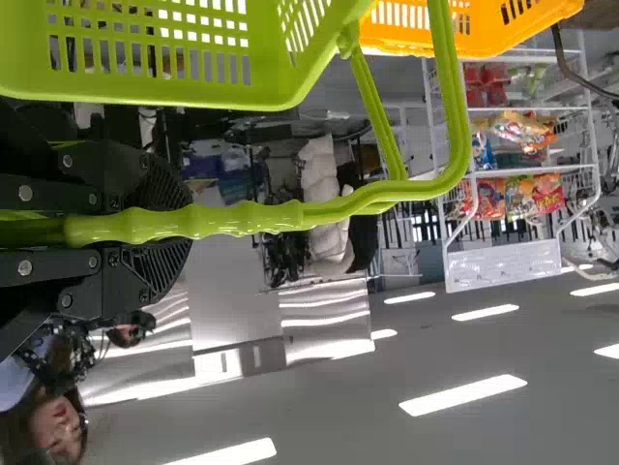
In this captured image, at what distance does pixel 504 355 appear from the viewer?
4590 millimetres

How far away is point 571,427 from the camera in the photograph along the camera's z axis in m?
2.872

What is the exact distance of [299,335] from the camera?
4.052 meters

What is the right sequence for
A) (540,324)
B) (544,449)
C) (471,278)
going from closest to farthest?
(471,278)
(544,449)
(540,324)

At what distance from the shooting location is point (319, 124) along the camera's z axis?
360.5 cm

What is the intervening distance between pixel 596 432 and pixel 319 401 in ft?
7.480

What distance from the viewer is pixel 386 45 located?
51.4 cm

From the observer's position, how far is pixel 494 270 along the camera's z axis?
1.895 metres

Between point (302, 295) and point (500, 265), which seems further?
point (302, 295)

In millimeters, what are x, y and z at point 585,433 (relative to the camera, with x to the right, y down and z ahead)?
(2042, 1509, 2778)

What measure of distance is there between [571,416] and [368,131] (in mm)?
3046

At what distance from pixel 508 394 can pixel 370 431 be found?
142.1cm

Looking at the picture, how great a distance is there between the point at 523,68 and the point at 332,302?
2.864 metres

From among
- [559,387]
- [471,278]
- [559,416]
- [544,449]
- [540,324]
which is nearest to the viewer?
[471,278]

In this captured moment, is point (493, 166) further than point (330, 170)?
No

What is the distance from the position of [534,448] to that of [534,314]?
3.937 metres

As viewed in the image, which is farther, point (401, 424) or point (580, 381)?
point (580, 381)

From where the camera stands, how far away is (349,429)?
3.210 m

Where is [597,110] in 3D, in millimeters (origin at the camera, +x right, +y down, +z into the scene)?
(2929, -1197, 3818)

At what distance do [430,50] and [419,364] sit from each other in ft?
15.043

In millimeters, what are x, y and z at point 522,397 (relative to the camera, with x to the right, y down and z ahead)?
(1957, 1544, 3440)

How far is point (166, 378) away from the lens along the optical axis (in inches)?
146.57

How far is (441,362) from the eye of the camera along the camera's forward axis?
4526mm
